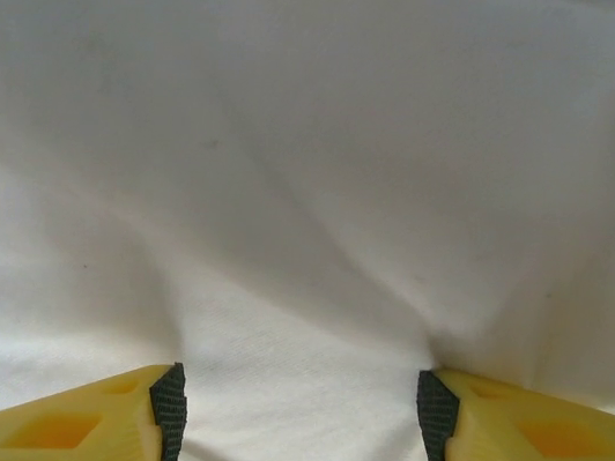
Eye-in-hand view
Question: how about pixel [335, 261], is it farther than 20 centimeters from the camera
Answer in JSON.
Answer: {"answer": false}

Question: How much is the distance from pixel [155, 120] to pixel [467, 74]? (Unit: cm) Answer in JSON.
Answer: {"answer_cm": 4.7}

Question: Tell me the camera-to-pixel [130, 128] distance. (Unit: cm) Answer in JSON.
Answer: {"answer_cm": 7.2}

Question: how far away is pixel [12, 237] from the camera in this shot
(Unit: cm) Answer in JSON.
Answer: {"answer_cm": 8.8}

